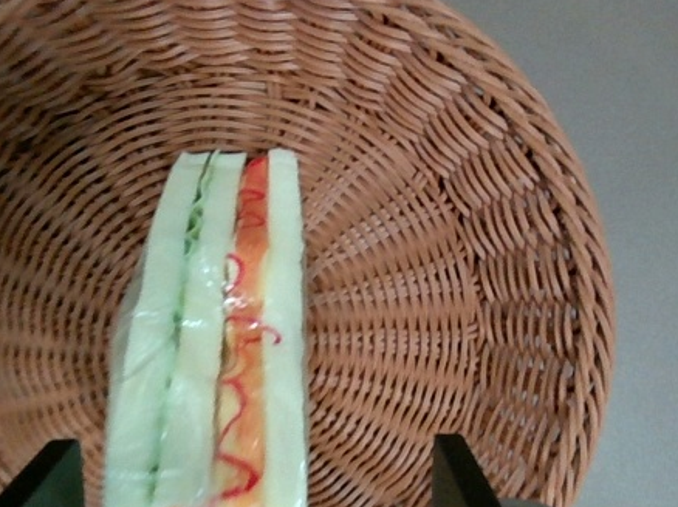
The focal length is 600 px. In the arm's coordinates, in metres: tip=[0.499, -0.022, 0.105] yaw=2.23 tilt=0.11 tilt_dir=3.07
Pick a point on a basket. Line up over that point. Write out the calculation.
Basket: at (19, 124)
Where the gripper would land: (300, 431)
Gap right in the image ≈ -0.104 m
Gap up in the image ≈ 0.092 m
Image right, in the arm's axes = (cos(yaw), sin(yaw)) = (cos(2.23), sin(2.23)) = (-0.612, 0.790)
Image up, in the arm's axes = (-sin(yaw), cos(yaw)) = (-0.790, -0.612)
Move = gap right * image right + gap up * image up = -0.104 * (-0.612, 0.790) + 0.092 * (-0.790, -0.612) = (-0.009, -0.138) m
New position = tip + move = (0.499, -0.022) + (-0.009, -0.138) = (0.490, -0.160) m
Distance to move = sqrt((-0.009)^2 + (-0.138)^2) = 0.138 m
Lined up to begin with (within 0.02 m)? 0.138 >= 0.02, so no
